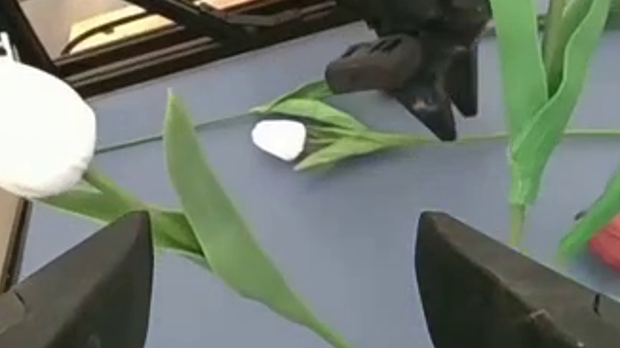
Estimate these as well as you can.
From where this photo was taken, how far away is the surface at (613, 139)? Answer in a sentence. It's about 19.4 inches away.
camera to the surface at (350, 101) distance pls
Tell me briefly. Around 22.7 inches.
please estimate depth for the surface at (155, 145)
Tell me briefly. Depth: 23.0 inches.
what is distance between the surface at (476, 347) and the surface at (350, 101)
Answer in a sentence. My estimate is 19.5 inches.
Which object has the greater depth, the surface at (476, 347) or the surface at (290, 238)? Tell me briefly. The surface at (290, 238).
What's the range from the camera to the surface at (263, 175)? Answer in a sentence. The camera is 21.0 inches from the surface at (263, 175).
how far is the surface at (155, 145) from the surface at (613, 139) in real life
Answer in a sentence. That's roughly 15.3 inches.
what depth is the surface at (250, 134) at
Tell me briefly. Estimated at 22.5 inches.
